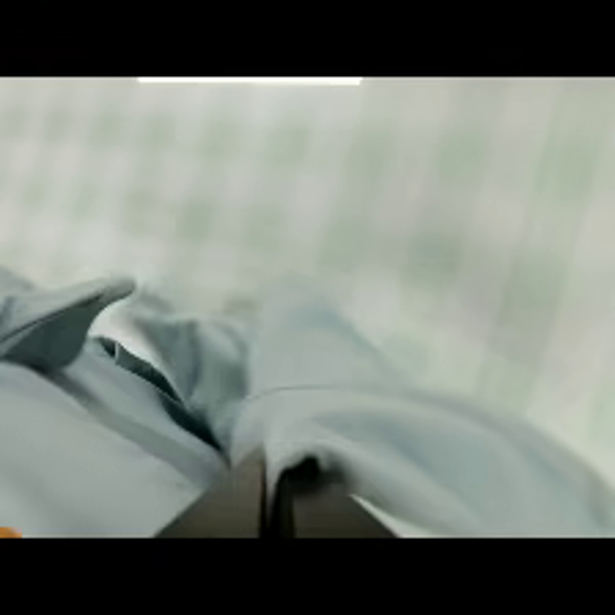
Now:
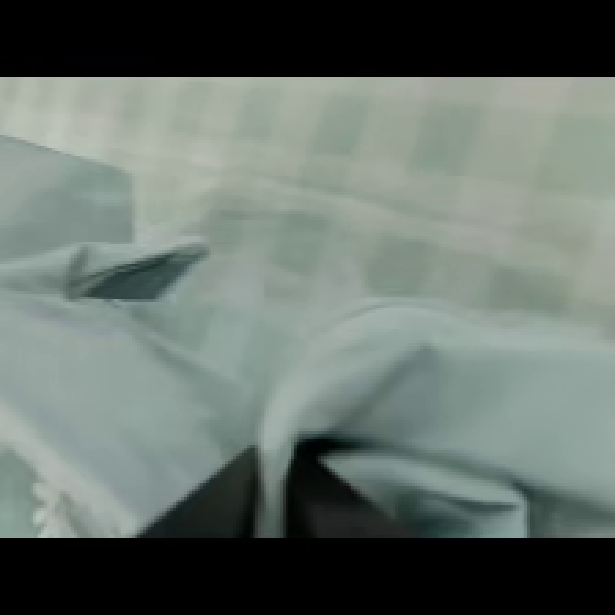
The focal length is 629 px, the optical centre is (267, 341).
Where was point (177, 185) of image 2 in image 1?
[141, 262]
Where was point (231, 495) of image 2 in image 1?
on the gripper
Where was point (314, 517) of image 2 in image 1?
on the gripper
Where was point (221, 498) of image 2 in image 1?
on the gripper
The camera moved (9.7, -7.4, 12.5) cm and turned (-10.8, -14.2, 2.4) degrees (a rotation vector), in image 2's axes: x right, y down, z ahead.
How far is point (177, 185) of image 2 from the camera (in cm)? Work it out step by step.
In image 1: (141, 262)
Lens distortion: small
Without the rotation = (141, 262) rotated by (10.8, 14.2, -2.4) degrees = (291, 142)
Disparity in x = 291 - 177 = 114 px
Pixels from centre = 291 - 267 = 24 px
Depth = (focal length * move right - pixels from centre * move ahead) / disparity = (629 * 9.7 - 24 * 12.5) / 114 = (6101.3 - 300) / 114 = 5801.3 / 114 = 50.9 cm
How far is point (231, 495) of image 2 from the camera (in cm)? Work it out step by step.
In image 1: it moves with the camera, so can't triangulate
Depth by eye ~ 15.3 cm
